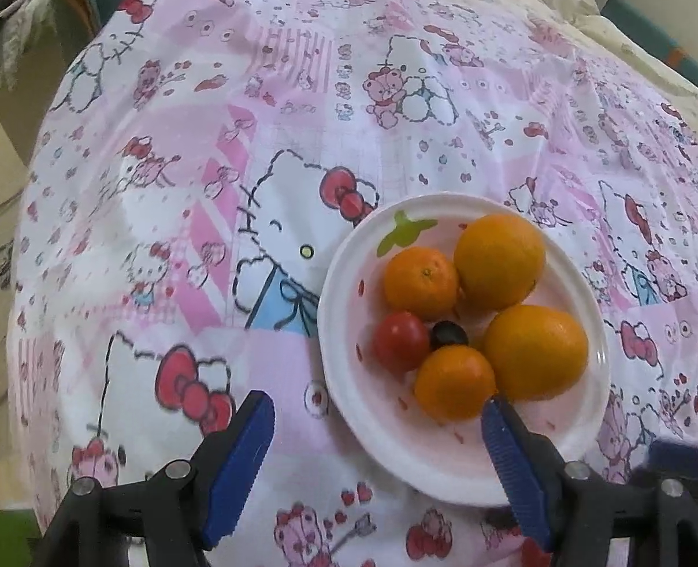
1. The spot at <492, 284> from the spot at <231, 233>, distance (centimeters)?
14.8
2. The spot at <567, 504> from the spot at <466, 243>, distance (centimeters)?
16.2
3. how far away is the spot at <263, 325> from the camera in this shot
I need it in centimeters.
17.4
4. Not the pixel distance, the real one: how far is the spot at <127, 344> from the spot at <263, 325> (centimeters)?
7.1
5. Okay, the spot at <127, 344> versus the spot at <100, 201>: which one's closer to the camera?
spot at <127, 344>
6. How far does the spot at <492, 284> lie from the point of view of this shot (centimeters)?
19.1
